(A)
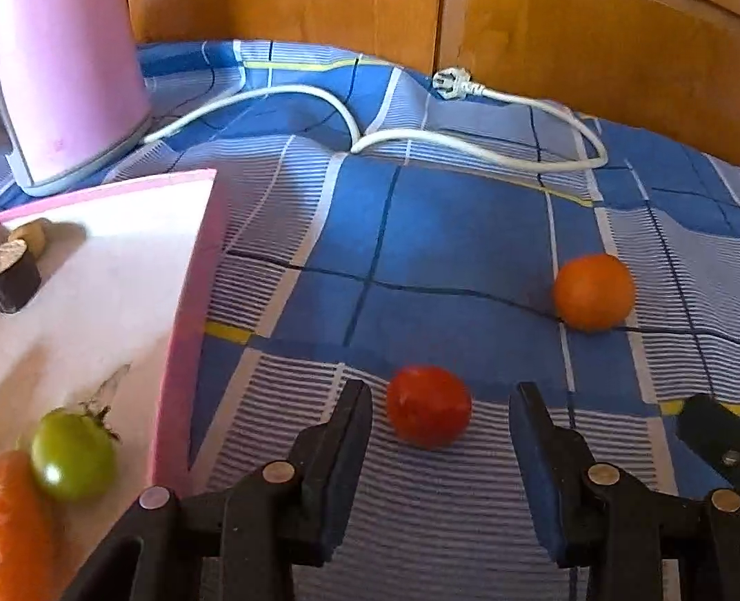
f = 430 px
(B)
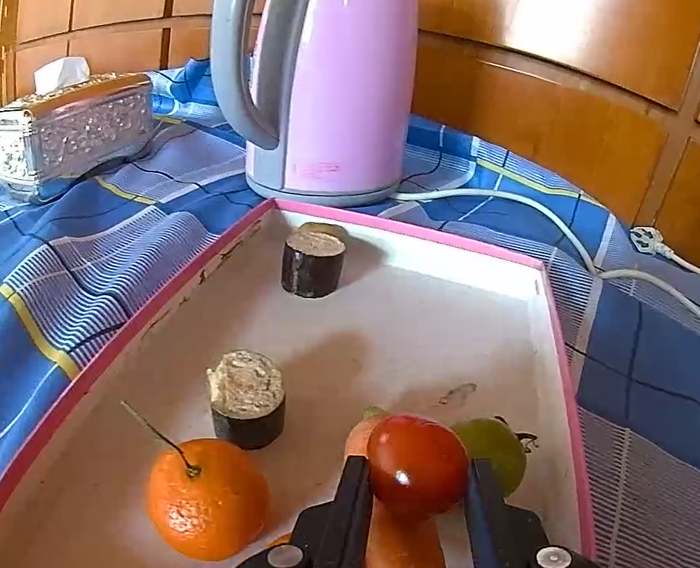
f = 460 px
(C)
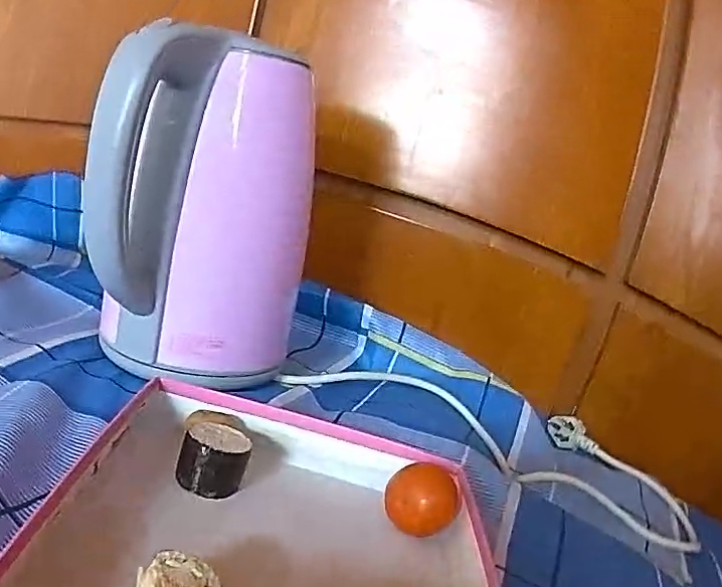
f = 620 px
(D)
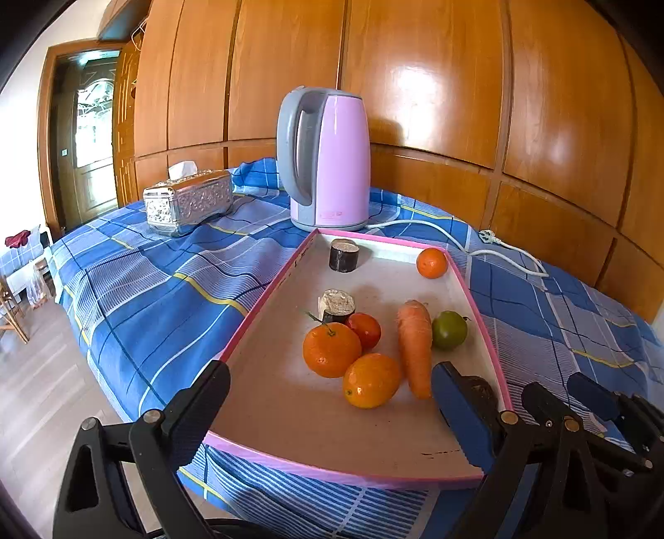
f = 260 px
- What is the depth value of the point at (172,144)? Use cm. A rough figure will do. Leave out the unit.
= 76
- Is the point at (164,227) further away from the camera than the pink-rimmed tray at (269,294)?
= Yes.
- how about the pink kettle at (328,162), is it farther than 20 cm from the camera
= Yes.
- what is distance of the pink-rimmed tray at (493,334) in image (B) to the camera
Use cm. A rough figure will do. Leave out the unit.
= 25
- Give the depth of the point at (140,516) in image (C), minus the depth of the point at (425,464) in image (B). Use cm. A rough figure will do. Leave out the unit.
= 14
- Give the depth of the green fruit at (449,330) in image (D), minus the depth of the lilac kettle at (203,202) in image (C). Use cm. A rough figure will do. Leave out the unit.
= -19
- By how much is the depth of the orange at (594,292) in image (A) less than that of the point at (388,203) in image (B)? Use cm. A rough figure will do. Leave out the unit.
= 23
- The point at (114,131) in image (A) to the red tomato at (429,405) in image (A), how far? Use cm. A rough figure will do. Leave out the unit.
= 31
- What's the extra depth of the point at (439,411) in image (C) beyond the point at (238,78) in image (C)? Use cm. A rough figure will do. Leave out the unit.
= 14
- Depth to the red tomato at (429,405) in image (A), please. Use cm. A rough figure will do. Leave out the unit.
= 14
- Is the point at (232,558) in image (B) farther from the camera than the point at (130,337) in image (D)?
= No.
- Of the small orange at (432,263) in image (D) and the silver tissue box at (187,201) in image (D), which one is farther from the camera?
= silver tissue box
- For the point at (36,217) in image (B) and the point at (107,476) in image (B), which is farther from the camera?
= point at (36,217) in image (B)
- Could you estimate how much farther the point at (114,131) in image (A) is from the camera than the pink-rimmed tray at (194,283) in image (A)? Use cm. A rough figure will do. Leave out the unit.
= 11
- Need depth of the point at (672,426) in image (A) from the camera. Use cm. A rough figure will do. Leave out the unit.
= 14
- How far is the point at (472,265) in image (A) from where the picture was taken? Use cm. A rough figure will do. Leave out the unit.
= 20
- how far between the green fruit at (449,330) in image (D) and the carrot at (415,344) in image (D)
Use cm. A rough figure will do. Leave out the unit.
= 4
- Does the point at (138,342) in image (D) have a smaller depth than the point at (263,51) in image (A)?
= Yes.
